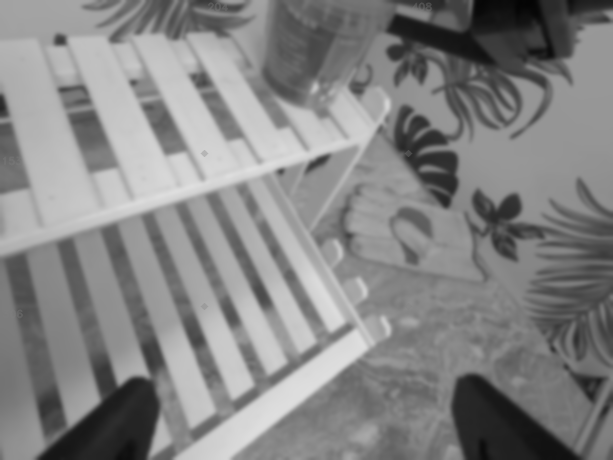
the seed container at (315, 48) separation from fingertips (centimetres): 15.3
